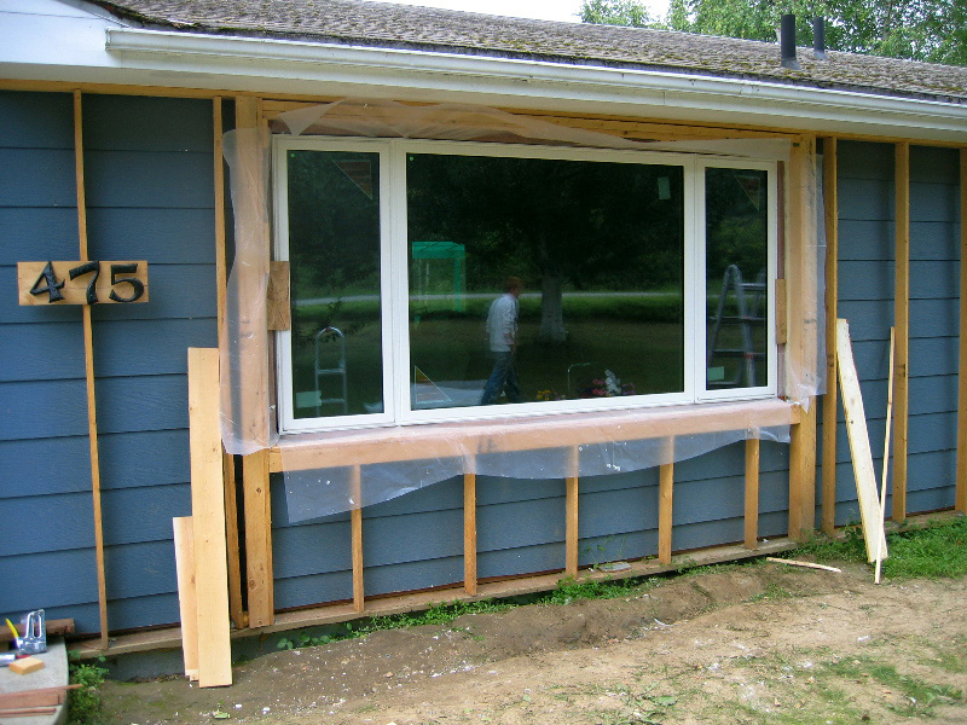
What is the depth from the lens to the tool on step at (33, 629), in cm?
346.5
